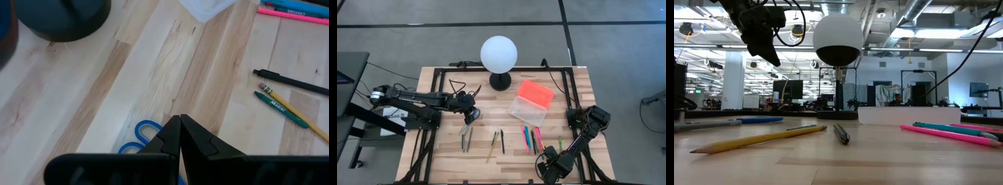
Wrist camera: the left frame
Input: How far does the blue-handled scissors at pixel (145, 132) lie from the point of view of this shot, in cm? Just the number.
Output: 23.7
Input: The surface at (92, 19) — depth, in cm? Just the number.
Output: 26.4
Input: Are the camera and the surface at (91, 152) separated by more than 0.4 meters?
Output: nope
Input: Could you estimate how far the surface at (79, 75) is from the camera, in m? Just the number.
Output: 0.258
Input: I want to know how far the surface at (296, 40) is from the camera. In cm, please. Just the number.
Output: 28.9
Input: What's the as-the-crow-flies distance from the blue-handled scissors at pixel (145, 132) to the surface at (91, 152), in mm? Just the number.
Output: 78
